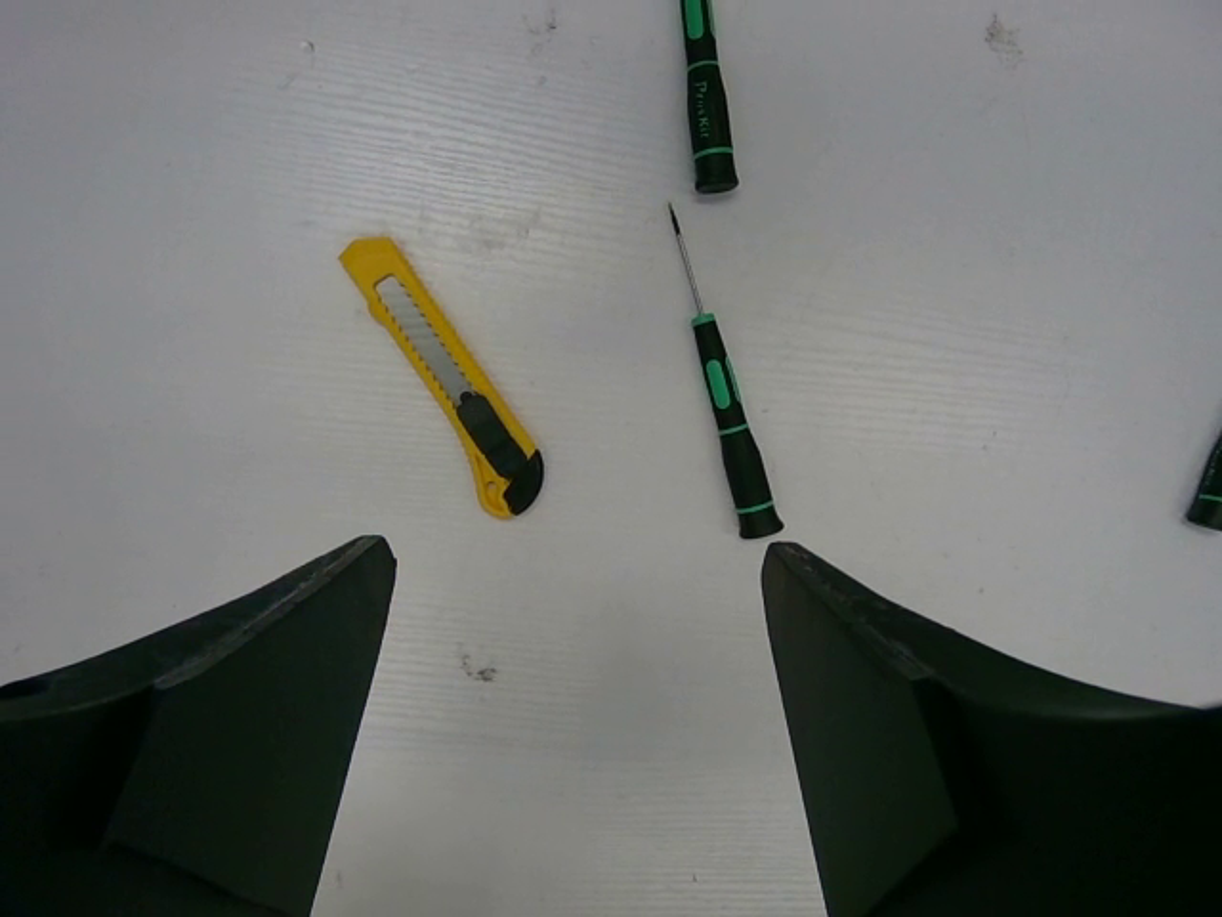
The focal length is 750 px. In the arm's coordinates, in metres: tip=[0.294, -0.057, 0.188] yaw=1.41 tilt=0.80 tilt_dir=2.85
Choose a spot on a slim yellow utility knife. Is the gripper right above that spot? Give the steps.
Slim yellow utility knife: pixel (506, 463)
Spot straight below the gripper: (540, 475)
Error right in the picture ≈ -0.014 m
Error up in the picture ≈ 0.005 m
Picture right, in the arm's axes = (cos(yaw), sin(yaw)) = (cos(1.41), sin(1.41)) = (0.160, 0.987)
Picture up, in the arm's axes = (-sin(yaw), cos(yaw)) = (-0.987, 0.160)
Move = error right × picture right + error up × picture up = -0.014 × (0.160, 0.987) + 0.005 × (-0.987, 0.160) = (-0.007, -0.013) m
Target = tip + move = (0.294, -0.057) + (-0.007, -0.013) = (0.287, -0.070) m
Distance to move = √((-0.007)² + (-0.013)²) = 0.015 m
Lined up (within 0.02 m)? 0.015 < 0.02, so yes
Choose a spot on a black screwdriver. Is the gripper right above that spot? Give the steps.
Black screwdriver: pixel (739, 453)
Spot straight below the gripper: (540, 475)
Error right in the picture ≈ 0.084 m
Error up in the picture ≈ 0.010 m
Picture right, in the arm's axes = (cos(yaw), sin(yaw)) = (cos(1.41), sin(1.41)) = (0.160, 0.987)
Picture up, in the arm's axes = (-sin(yaw), cos(yaw)) = (-0.987, 0.160)
Move = error right × picture right + error up × picture up = 0.084 × (0.160, 0.987) + 0.010 × (-0.987, 0.160) = (0.004, 0.085) m
Target = tip + move = (0.294, -0.057) + (0.004, 0.085) = (0.298, 0.028) m
Distance to move = √(0.004² + 0.085²) = 0.085 m
Lined up (within 0.02 m)? 0.085 ≥ 0.02, so no
